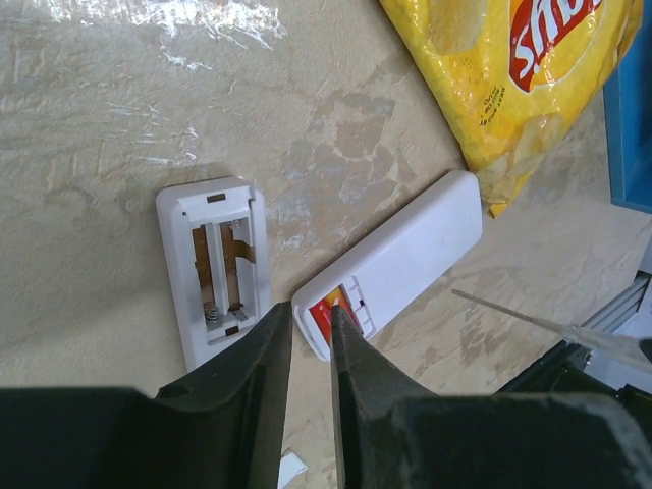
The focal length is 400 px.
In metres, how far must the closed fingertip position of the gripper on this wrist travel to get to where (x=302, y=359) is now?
0.086

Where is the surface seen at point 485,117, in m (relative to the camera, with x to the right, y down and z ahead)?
(0.082, -0.070, 0.211)

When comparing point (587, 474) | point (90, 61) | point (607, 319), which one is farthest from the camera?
point (607, 319)

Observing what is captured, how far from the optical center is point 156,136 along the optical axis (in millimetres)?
138

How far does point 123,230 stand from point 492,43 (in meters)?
0.190

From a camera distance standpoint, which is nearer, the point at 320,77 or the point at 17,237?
the point at 17,237

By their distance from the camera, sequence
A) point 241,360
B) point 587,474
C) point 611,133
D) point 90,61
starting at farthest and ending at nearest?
1. point 611,133
2. point 90,61
3. point 241,360
4. point 587,474

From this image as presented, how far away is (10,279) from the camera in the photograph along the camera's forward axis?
12.8 centimetres

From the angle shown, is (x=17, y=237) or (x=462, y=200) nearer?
(x=17, y=237)

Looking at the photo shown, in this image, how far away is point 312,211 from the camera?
0.628ft

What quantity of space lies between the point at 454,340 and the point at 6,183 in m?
0.306

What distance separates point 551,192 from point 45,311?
0.356 m

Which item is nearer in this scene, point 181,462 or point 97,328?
point 181,462

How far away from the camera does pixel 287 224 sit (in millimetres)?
185

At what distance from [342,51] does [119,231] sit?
116mm

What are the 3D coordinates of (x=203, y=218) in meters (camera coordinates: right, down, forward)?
(-0.045, -0.010, 0.139)

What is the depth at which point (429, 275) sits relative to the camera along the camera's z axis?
23.9 centimetres

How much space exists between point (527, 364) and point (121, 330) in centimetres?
44.7

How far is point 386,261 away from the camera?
0.692 feet

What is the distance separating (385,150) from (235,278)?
101mm

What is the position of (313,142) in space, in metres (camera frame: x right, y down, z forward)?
(-0.009, -0.047, 0.177)

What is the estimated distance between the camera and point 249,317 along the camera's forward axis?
6.63 inches

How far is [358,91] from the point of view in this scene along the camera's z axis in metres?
0.182

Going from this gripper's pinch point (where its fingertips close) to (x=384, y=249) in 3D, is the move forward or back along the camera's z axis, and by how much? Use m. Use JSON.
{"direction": "forward", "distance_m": 0.060}

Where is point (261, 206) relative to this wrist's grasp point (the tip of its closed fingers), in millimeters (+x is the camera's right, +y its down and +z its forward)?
(-19, -40, 2)

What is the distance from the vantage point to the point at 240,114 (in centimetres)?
15.3

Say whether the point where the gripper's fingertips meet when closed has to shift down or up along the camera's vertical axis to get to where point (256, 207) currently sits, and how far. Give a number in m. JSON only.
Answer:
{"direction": "up", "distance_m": 0.040}
